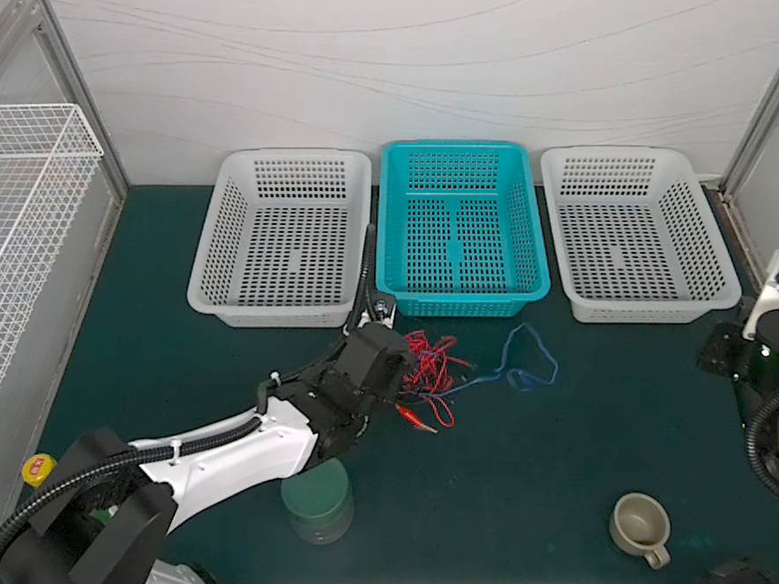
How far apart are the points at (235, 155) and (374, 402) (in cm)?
61.7
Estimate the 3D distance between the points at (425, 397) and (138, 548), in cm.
55.5
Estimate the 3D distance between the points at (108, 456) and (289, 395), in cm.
20.9
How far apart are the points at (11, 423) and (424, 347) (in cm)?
60.6
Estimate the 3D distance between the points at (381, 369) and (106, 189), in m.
0.82
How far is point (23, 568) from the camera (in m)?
0.45
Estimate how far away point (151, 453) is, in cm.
48.4
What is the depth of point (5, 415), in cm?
90.2
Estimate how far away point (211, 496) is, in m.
0.51
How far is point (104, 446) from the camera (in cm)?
46.3
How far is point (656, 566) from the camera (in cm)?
78.9
